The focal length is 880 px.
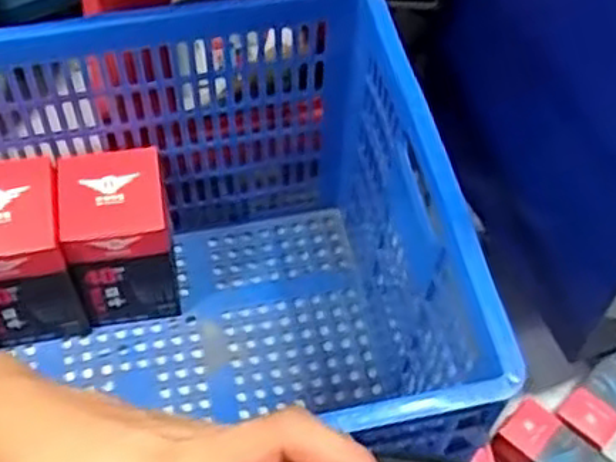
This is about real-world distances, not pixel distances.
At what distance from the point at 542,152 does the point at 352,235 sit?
28.8cm

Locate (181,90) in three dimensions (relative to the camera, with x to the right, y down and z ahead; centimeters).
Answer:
(-14.4, -16.0, 99.1)

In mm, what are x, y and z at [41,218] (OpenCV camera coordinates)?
(-299, -14, 972)

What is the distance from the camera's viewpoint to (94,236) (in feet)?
3.198

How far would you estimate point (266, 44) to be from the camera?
96.9cm

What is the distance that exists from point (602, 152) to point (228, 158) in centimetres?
48.7

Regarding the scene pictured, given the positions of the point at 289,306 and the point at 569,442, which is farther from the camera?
the point at 289,306

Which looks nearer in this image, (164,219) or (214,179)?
(164,219)

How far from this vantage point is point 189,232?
4.043 feet

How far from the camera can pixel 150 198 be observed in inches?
39.47

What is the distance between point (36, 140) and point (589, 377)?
0.719 metres

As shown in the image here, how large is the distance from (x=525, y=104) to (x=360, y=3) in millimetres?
403

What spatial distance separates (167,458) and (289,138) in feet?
2.729

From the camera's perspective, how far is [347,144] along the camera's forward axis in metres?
1.104

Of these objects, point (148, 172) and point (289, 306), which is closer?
point (148, 172)

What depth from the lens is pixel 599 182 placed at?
117.1 cm

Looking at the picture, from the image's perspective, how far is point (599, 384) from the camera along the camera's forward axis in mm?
1075

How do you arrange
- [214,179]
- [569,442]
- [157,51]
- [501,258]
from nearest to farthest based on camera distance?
1. [157,51]
2. [569,442]
3. [214,179]
4. [501,258]

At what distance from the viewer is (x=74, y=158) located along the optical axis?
102.0cm

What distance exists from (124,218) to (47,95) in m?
0.160

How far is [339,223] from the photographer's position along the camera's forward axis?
4.125ft

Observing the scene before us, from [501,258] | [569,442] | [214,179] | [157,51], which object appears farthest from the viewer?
[501,258]

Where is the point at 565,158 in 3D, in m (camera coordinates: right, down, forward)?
(0.349, -0.099, 1.213)
